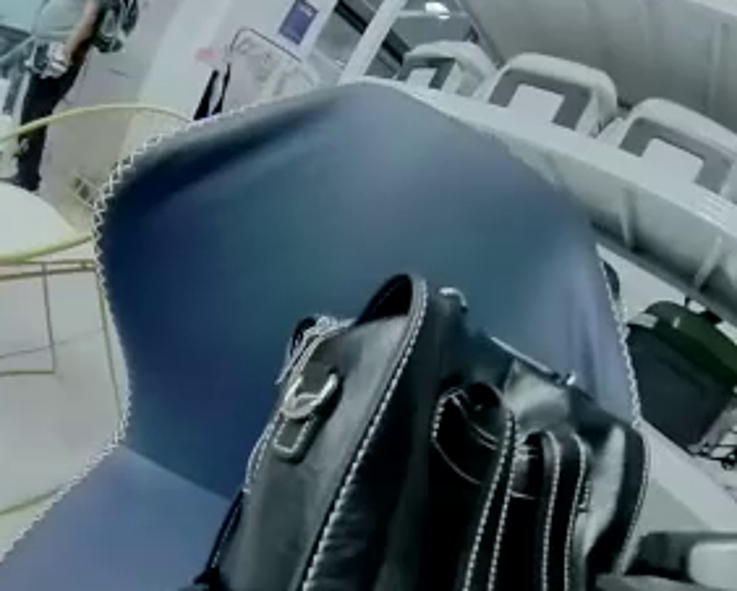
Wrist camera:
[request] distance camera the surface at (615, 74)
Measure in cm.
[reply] 104.9 cm
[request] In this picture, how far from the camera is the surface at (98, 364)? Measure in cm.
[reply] 107.4 cm
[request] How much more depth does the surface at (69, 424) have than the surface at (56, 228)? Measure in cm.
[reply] 20.1 cm
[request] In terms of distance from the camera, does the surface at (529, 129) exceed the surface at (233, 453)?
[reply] Yep
